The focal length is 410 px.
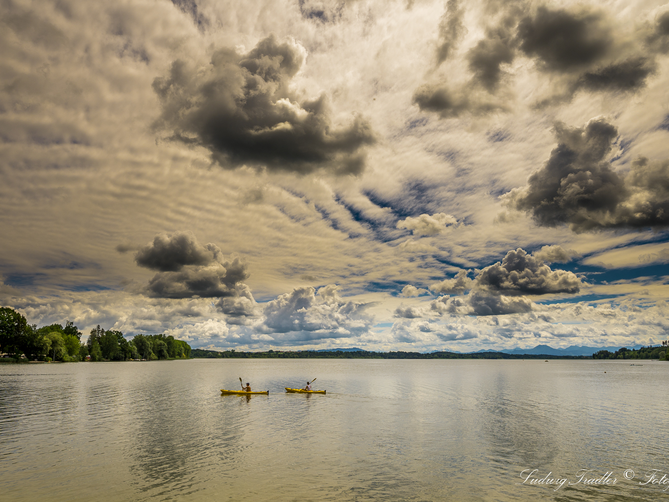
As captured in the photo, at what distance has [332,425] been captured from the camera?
146 ft

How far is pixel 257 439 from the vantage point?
36552mm

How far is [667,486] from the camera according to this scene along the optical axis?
27359 millimetres

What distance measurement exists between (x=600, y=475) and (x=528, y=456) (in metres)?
5.19

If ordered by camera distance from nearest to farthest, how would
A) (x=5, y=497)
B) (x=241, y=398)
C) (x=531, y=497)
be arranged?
(x=5, y=497) → (x=531, y=497) → (x=241, y=398)

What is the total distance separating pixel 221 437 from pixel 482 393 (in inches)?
2403

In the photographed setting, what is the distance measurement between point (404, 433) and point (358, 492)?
1847 centimetres

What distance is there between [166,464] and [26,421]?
78.2 feet

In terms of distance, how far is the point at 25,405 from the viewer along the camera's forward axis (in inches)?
1973

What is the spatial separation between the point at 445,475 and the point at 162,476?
18161mm

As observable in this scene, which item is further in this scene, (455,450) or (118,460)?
(455,450)

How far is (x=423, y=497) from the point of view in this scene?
76.8 ft

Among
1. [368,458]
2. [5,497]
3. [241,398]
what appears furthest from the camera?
[241,398]

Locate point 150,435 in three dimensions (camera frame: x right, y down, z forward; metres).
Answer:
(-16.87, 17.03, 36.09)

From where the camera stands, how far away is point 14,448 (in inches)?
1158

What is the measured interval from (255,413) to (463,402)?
3442 cm

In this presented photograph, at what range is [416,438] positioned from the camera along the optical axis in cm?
3850

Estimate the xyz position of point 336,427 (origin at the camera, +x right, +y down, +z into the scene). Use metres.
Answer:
(-0.02, 18.85, 43.40)

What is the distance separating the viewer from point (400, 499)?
2296 centimetres

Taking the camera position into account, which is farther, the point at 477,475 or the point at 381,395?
the point at 381,395

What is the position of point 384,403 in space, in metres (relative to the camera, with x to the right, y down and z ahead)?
(7.48, 24.16, 65.21)

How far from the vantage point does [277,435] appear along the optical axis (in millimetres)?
38728

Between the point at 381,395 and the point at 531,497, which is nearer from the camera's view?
the point at 531,497
